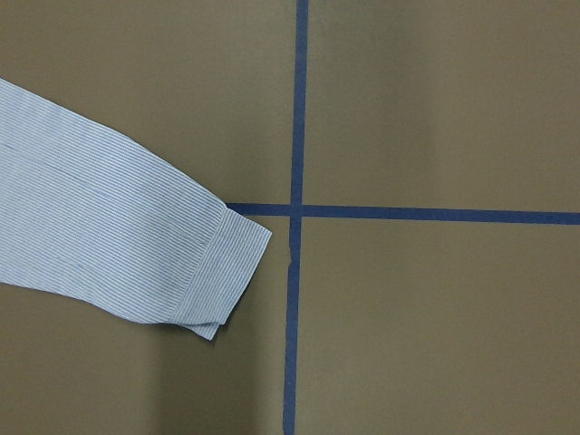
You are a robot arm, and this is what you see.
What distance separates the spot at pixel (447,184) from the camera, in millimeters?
Roughly 346 millimeters.

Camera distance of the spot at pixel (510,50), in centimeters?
I'd say 34.8 centimeters.

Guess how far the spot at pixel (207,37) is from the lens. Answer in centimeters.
It's about 36.0 centimeters away.

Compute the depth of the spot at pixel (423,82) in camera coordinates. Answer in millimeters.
350 millimeters or so.

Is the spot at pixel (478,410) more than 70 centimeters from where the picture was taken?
No.

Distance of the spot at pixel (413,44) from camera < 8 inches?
No.

